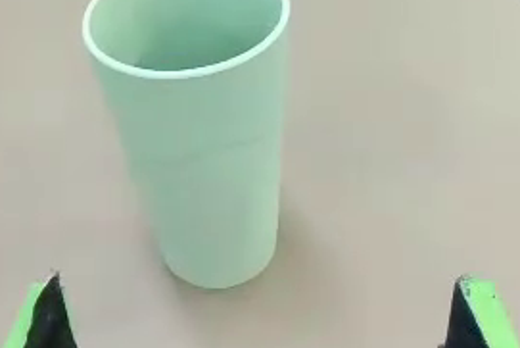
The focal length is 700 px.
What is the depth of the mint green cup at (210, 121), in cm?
30.2
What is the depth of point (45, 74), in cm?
51.6
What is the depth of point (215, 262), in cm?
34.8
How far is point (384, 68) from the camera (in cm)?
50.0
